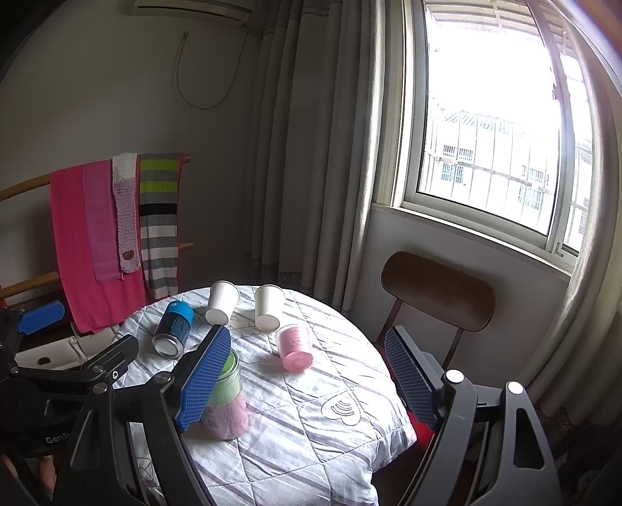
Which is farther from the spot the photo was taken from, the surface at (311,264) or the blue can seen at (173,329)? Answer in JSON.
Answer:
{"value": "surface at (311,264)"}
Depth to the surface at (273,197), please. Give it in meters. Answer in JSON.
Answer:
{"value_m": 1.223}
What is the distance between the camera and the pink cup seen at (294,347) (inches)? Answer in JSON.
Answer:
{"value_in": 14.7}
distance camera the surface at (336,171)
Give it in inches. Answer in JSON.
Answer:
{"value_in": 34.8}
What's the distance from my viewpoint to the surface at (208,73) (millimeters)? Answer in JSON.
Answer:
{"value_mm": 1046}
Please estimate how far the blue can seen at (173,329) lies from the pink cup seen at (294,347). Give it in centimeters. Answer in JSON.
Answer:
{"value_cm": 21.5}
